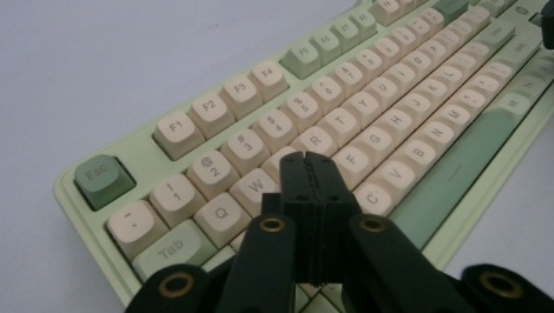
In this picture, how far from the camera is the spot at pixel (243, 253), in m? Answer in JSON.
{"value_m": 0.061}
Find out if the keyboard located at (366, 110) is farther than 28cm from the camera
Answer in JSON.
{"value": false}
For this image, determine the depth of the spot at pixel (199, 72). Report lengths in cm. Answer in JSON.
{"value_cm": 21.8}
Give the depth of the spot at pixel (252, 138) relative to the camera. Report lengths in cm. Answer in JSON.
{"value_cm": 14.0}
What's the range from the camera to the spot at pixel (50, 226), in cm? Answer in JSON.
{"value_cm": 14.6}
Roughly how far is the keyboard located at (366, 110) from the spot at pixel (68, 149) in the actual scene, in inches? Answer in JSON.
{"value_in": 6.8}
